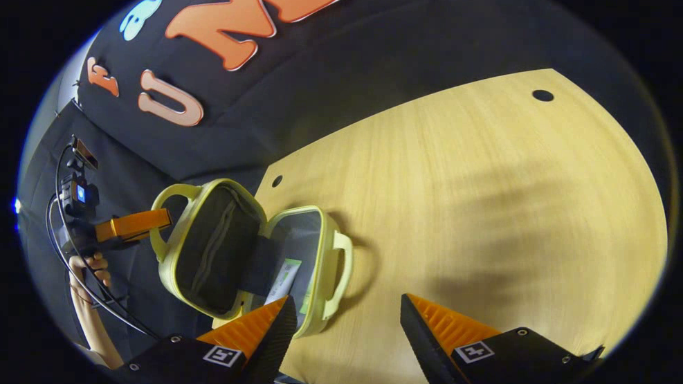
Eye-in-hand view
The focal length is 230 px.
The estimated distance from the wooden table at x=486, y=193 to the point at x=425, y=231 is 0.126 m.
From the viewpoint of this photo, the wooden table at x=486, y=193 is 0.306 m away.
From the lens, the point at x=248, y=349 is about 0.072 m away.
Between the point at x=415, y=154 and the point at x=521, y=200, the one that lies farther from the camera is the point at x=415, y=154.
The range from the camera to the point at x=425, y=231 is 0.341 m.
The point at x=441, y=249 lies at roughly 0.306 m from the camera.
